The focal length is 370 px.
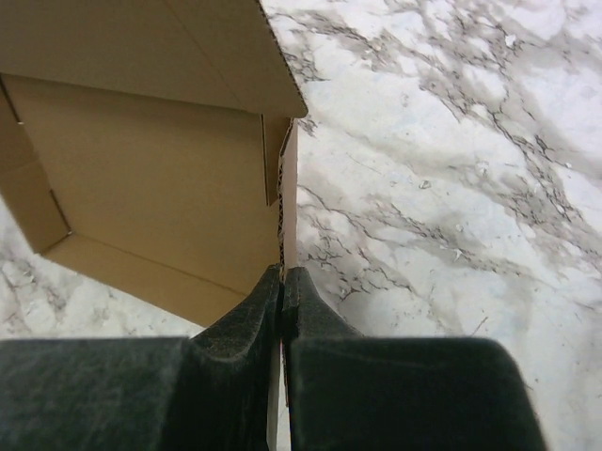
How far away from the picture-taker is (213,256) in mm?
229

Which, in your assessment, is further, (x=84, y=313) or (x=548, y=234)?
(x=84, y=313)

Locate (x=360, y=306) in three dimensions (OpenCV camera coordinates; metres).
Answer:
(0.042, 0.058, 0.270)

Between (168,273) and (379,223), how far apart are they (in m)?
0.158

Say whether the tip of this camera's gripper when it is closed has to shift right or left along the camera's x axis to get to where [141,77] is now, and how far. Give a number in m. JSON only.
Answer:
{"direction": "left", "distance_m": 0.057}

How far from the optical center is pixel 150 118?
19.0cm

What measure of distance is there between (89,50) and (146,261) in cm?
15.3

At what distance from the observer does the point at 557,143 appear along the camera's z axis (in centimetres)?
27.8

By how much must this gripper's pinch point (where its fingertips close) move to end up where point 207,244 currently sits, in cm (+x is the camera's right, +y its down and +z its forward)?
(-5.1, -0.8, 7.7)

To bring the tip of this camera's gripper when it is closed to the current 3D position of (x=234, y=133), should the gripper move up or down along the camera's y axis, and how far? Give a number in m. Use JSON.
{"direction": "up", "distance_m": 0.062}

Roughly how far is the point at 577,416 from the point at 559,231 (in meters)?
0.120

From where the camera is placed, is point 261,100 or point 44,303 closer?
point 261,100

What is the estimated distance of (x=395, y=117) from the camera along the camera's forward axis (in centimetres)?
30.9

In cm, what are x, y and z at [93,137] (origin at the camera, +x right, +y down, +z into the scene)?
(-12.3, -5.3, 21.7)

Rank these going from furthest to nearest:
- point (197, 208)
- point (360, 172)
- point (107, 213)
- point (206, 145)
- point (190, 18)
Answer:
point (360, 172) → point (107, 213) → point (197, 208) → point (206, 145) → point (190, 18)

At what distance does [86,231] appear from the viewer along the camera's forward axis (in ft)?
0.911

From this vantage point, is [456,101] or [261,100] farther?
[456,101]

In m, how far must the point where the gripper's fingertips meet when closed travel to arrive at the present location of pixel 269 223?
0.051

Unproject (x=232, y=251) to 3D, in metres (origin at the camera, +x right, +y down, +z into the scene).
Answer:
(-0.041, 0.014, 0.219)

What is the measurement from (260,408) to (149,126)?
0.173 m

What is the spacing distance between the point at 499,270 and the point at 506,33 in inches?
8.14

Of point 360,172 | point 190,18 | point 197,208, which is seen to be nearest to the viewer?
point 190,18

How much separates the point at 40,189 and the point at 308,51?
250 mm

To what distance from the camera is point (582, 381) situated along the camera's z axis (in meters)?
0.232

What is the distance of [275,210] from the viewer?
18.9cm

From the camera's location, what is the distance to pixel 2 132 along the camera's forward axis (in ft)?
0.757

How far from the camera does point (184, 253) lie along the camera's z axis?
240mm
